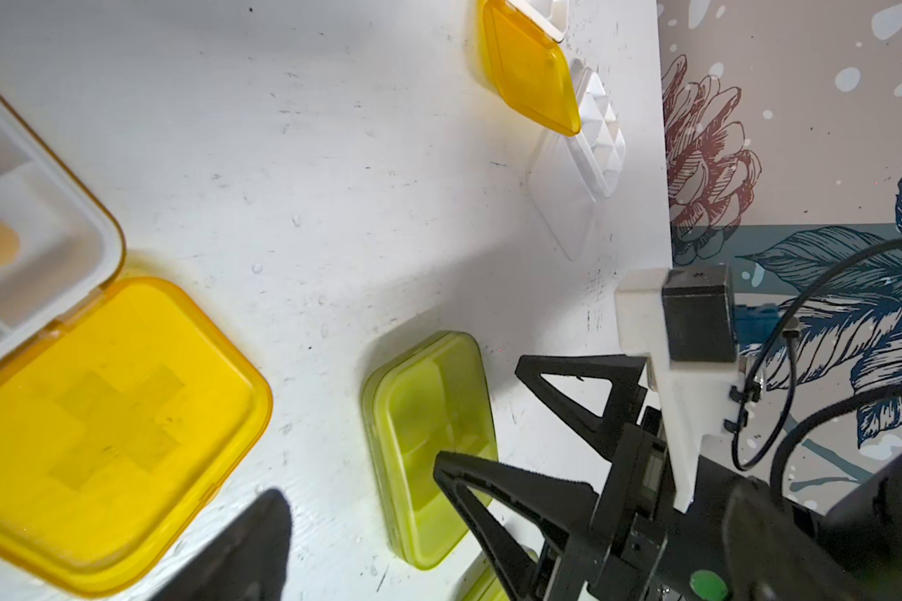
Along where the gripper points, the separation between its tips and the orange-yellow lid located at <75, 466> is 0.033 meters.
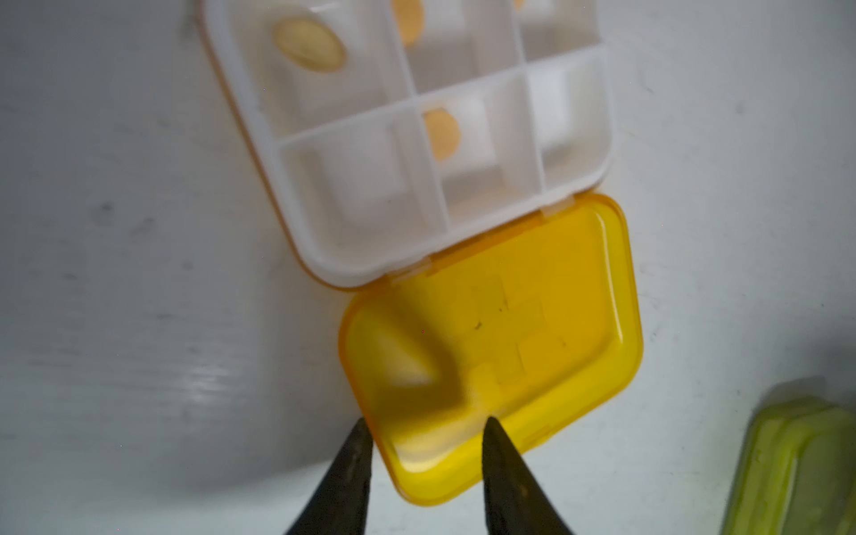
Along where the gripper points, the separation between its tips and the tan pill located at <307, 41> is 0.024 meters.
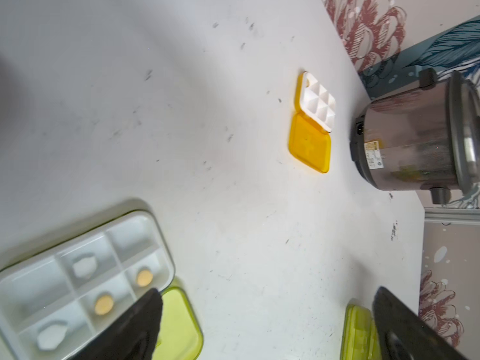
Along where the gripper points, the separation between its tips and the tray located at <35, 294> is 0.031 meters.
